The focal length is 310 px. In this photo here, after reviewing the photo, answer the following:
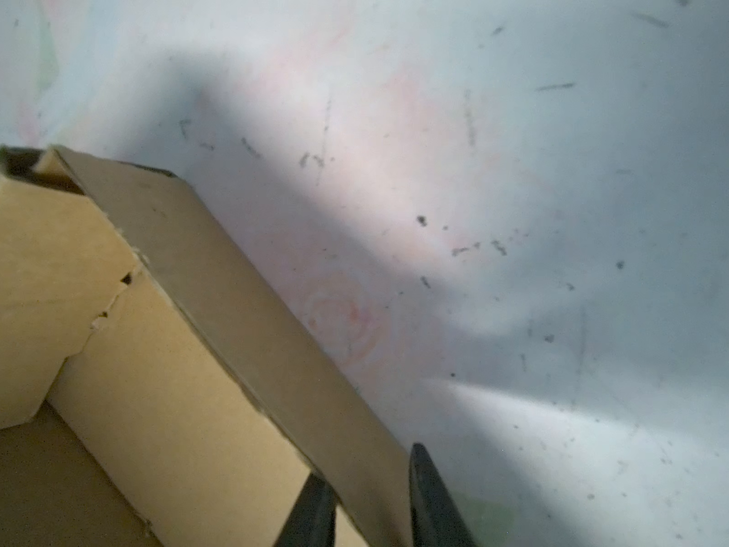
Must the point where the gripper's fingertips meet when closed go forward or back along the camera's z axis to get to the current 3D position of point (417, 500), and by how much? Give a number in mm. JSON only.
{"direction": "back", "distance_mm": 18}

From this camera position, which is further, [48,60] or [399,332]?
[48,60]

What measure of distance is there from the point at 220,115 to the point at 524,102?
0.353 feet

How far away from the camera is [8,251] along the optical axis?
0.098 meters

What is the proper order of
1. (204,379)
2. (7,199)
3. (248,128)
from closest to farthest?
(7,199), (248,128), (204,379)

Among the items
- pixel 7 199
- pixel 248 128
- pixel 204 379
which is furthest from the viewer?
pixel 204 379

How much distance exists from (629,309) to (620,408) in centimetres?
3.2

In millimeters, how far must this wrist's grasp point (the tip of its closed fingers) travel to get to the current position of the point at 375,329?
43

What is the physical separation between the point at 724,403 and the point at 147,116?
0.226 m

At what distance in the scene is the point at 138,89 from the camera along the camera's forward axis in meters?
0.129

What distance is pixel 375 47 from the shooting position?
0.104 metres

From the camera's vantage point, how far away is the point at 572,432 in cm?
10.4

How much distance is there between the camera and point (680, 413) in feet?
0.312

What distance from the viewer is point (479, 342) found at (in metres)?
0.108

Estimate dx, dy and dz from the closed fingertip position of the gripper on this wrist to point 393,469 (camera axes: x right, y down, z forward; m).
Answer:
(0.010, 0.010, 0.013)

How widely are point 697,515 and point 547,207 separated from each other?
109 millimetres

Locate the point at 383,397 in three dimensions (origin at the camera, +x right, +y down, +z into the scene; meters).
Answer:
(0.008, 0.047, 0.121)

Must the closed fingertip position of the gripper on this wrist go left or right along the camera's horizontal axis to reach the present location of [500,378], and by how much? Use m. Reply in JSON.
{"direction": "right", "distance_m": 0.048}

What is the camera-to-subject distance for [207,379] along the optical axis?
139 mm

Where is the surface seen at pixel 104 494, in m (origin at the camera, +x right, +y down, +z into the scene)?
(-0.138, 0.110, 0.160)

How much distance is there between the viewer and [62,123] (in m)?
0.142

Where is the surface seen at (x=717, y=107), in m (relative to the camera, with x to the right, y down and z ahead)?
(0.095, -0.042, 0.083)

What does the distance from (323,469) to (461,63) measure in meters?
0.118

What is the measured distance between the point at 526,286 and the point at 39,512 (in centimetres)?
23.2

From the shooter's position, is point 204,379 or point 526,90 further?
point 204,379

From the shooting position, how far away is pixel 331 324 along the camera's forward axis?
4.81 inches
